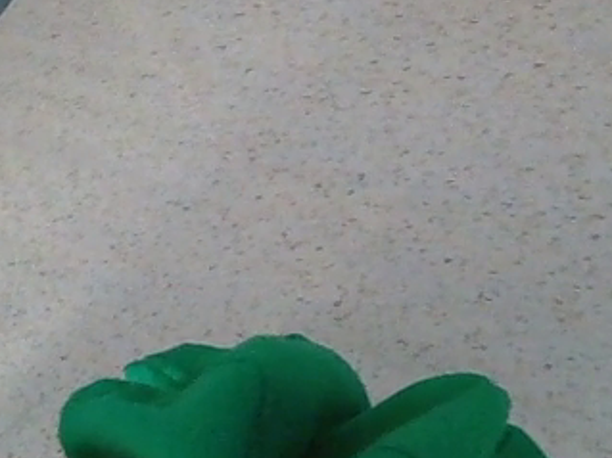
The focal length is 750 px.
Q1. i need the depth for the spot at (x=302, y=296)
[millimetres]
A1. Approximately 427 mm

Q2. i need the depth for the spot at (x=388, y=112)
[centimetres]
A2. Approximately 48 cm

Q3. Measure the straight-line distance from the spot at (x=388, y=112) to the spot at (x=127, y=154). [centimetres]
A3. Approximately 19 cm

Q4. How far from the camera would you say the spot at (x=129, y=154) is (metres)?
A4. Approximately 0.54 m

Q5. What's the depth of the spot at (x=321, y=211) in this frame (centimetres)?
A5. Approximately 45 cm

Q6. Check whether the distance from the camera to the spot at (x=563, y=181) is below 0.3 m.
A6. No

